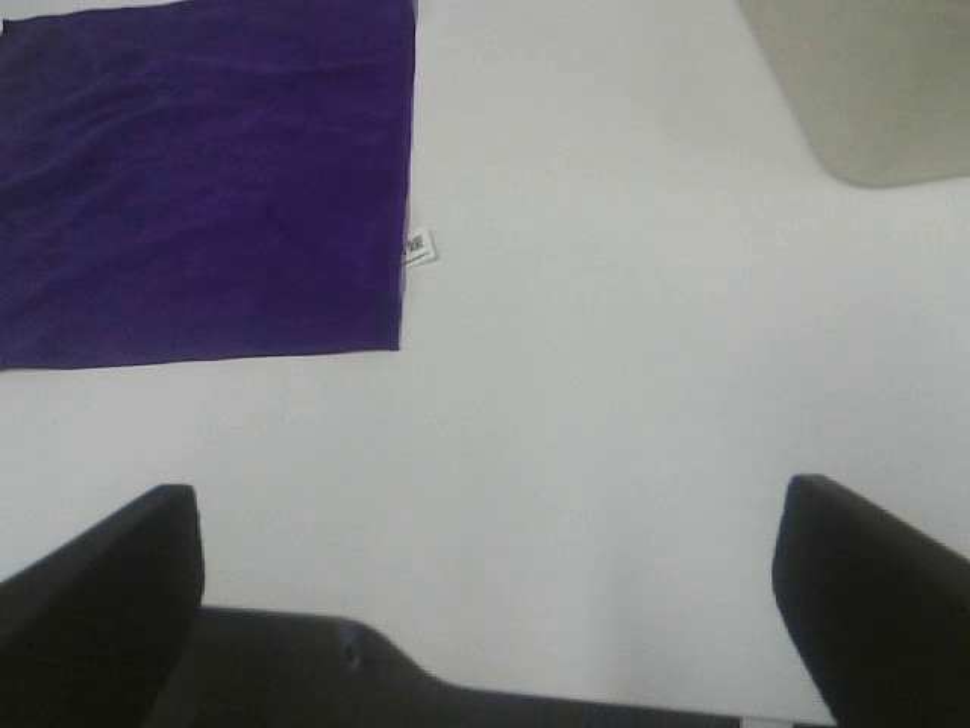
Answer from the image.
up/down in my cam frame to face the beige bin @ <873, 72>
a. down
b. up
b. up

Tell the distance of the fingers tips to the tag @ <419, 249>.
a. 18.6 inches
b. 6.7 inches
c. 9.4 inches
d. 13.2 inches
d. 13.2 inches

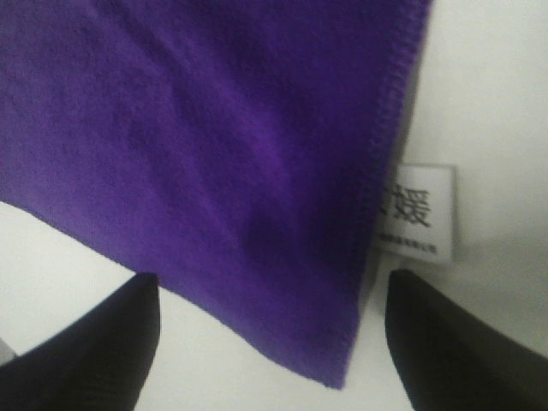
up/down in my cam frame to face the tag @ <415, 226>
a. down
b. up
b. up

Tell the distance of the fingers tips to the towel @ <206, 140>.
a. 2.0 inches
b. 0.5 inches
c. 1.0 inches
a. 2.0 inches

